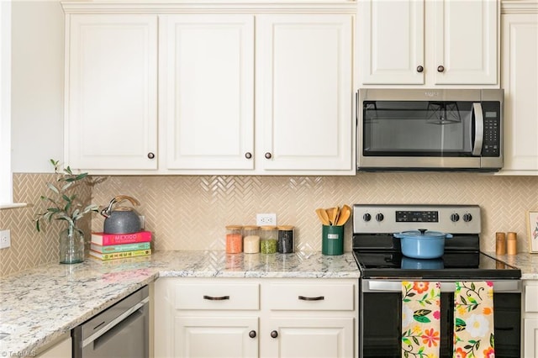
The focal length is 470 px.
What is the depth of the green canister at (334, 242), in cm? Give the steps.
Edges: (332, 225), (332, 255)
Actual size ≈ 17.0 cm
Size in the image = 255 - 225 = 30 px
Distance from the camera = focal length · actual size / size in the image = 470 · 17.0 / 30 = 266.3 cm
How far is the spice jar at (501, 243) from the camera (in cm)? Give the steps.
Edges: (500, 231), (500, 255)
Actual size ≈ 13.7 cm
Size in the image = 255 - 231 = 24 px
Distance from the camera = focal length · actual size / size in the image = 470 · 13.7 / 24 = 268.3 cm
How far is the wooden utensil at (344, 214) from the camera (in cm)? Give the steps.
Edges: (347, 205), (341, 226)
Actual size ≈ 12.4 cm
Size in the image = √((347 - 341)² + (226 - 205)²) = 22 px
Distance from the camera = focal length · actual size / size in the image = 470 · 12.4 / 22 = 264.9 cm
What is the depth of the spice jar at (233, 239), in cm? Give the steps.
Edges: (234, 225), (234, 254)
Actual size ≈ 16.7 cm
Size in the image = 254 - 225 = 29 px
Distance from the camera = focal length · actual size / size in the image = 470 · 16.7 / 29 = 270.7 cm
